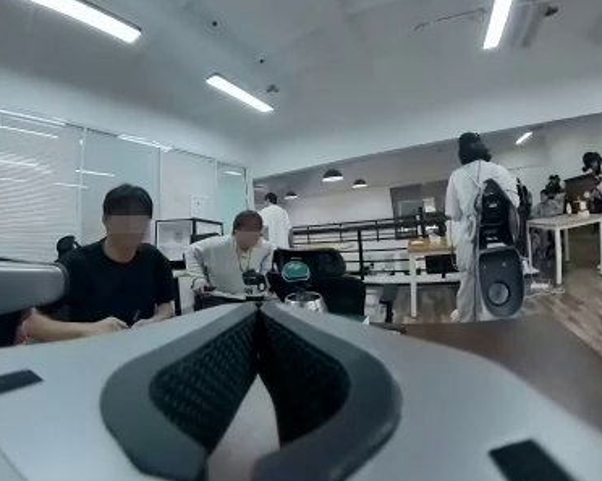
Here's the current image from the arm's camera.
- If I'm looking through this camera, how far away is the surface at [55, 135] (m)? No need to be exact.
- 1.72 metres
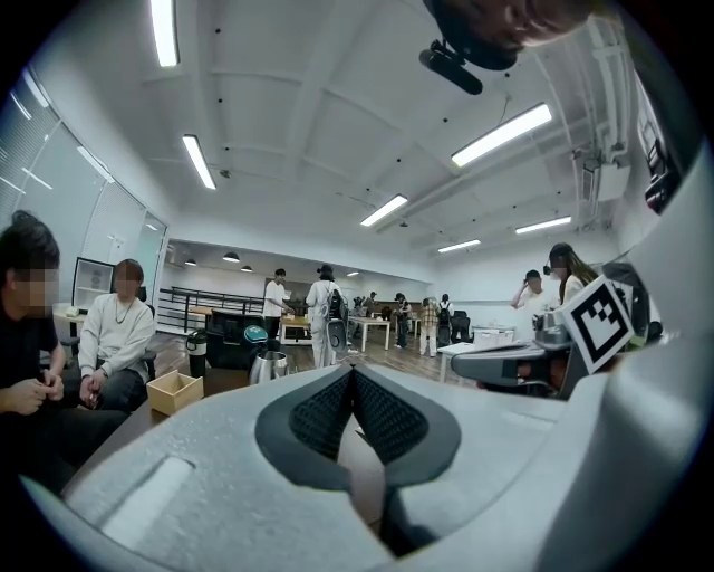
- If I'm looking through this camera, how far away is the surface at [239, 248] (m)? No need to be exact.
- 3.46 metres
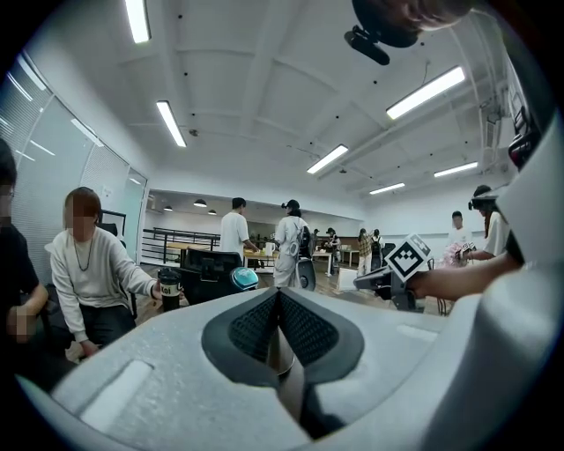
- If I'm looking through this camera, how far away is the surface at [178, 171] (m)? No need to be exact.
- 3.22 metres
